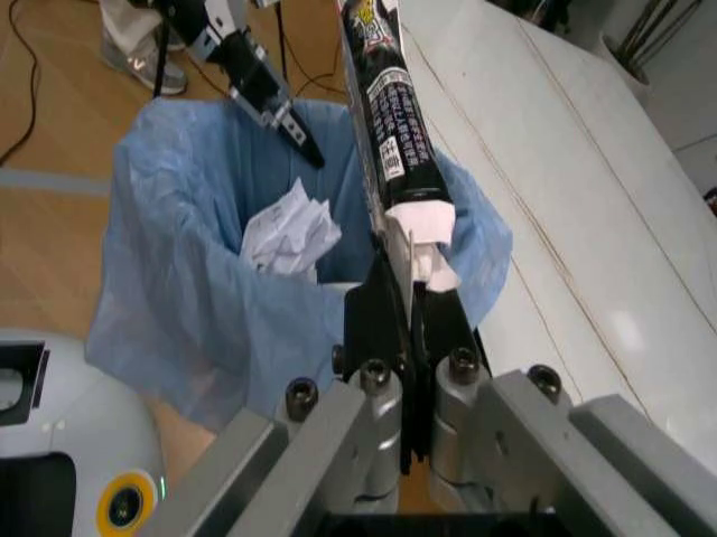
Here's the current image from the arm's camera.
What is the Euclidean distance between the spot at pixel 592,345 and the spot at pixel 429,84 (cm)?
About 34.2 centimetres

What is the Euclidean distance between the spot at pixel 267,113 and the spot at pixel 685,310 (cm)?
About 65.2 centimetres

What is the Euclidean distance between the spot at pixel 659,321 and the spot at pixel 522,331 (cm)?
About 28.1 centimetres

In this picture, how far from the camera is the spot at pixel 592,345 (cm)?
About 42.5 centimetres

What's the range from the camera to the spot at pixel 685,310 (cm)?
About 55.6 centimetres

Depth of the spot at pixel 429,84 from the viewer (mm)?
About 536 millimetres

